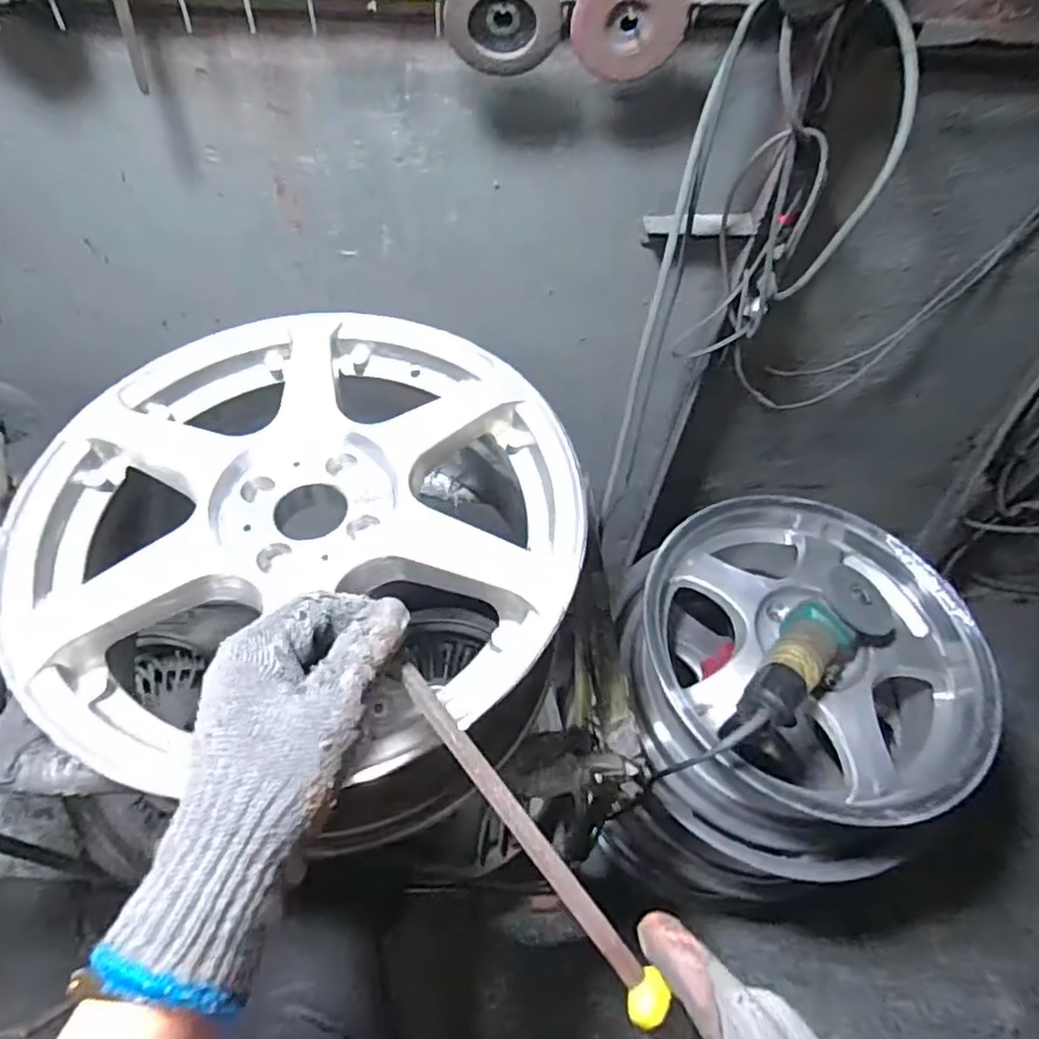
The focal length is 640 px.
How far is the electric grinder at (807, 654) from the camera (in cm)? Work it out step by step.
Edge pixels: (720, 740), (876, 589)
True size ≈ 26.4 cm
Size in pixels = √((876 − 720)² + (740 − 589)²) = 217 px
Depth = focal length × true size ÷ size in pixels = 640 × 26.4 ÷ 217 = 77.9 cm
